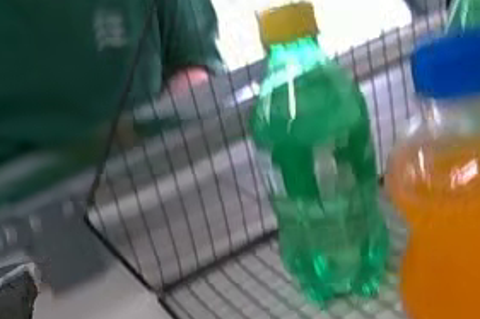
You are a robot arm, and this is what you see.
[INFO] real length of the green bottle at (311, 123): 15.3 cm
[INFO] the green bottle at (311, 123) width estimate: 5.7 cm
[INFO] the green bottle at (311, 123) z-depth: 32.4 cm
